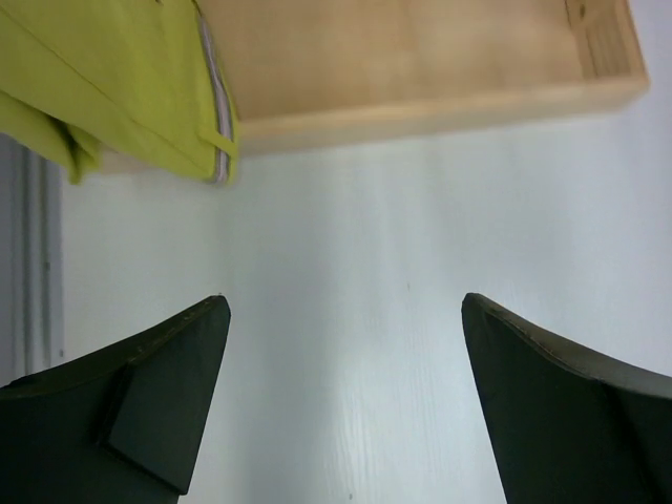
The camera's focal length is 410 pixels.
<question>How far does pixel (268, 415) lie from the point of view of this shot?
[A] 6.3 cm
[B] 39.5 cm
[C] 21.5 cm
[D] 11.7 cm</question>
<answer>B</answer>
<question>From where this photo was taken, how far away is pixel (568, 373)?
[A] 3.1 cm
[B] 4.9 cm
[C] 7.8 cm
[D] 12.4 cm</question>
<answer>C</answer>
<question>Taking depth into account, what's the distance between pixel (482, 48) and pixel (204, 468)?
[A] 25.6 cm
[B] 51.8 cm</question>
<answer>B</answer>
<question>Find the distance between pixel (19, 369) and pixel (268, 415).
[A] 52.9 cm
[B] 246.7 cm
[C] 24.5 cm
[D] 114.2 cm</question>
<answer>C</answer>
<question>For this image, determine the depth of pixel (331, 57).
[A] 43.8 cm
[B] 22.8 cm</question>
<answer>A</answer>
